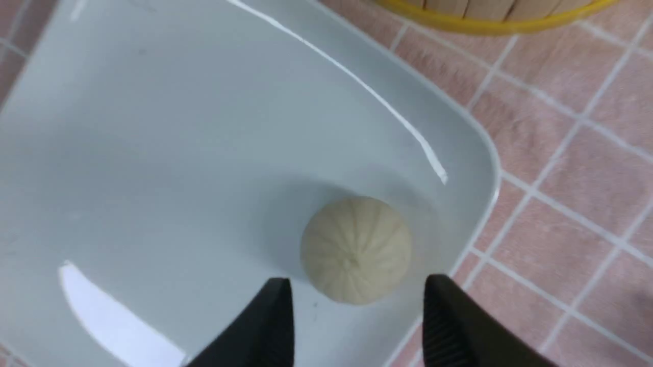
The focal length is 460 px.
**Can you tell me which is farther away, the point at (352, 108) or the point at (3, 44)?**
point at (3, 44)

**i need the depth for the point at (505, 338)
Give it in millimeters. Leave out the unit.**
84

**Please tell me the depth of the point at (45, 28) as seen from the camera. Give it in millimeters. Leave out the unit.**
263

**Of the point at (340, 273) and the point at (67, 206), is the latter farther from the camera?**
yes

**Between the point at (505, 338) and the point at (67, 206), what's the distance (millimeters)? Leave out the unit.**
259

